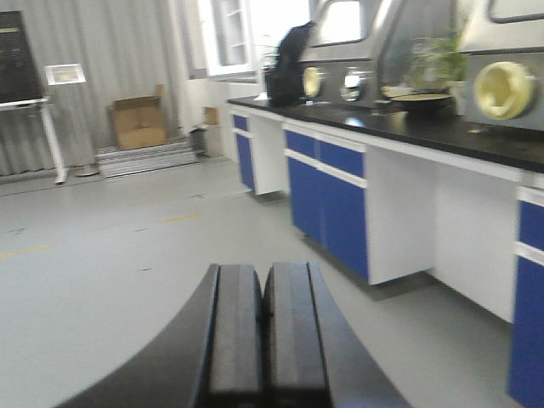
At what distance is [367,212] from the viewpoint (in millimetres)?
1669

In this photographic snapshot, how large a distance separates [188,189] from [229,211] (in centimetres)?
76.1

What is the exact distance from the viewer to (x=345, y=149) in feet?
5.647

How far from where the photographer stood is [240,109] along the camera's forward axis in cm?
295.4

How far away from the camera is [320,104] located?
2226mm

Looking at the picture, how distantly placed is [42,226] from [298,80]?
83.01 inches

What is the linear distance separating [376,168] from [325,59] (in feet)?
2.273

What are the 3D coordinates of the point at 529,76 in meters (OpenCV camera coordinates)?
(0.668, -0.272, 1.054)

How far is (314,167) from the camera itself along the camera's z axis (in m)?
2.041

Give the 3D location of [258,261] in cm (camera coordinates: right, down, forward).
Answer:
(-1.6, 40.0, 220.7)

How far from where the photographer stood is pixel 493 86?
1.136 m

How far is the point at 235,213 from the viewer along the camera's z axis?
2.934 m

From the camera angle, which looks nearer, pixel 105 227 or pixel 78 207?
pixel 105 227

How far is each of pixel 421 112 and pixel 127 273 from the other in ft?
5.344

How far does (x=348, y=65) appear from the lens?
1885 mm

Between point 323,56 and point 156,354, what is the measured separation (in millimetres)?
2103

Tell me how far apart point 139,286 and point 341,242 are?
100.2cm

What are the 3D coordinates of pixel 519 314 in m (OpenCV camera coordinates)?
(0.659, 0.329, 1.078)

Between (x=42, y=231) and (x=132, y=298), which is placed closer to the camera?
(x=132, y=298)

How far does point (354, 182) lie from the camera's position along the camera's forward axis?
1.711 m

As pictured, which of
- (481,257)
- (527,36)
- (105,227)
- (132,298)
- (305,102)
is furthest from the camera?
(105,227)

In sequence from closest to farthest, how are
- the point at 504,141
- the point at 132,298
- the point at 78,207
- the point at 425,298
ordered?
the point at 504,141 < the point at 425,298 < the point at 132,298 < the point at 78,207
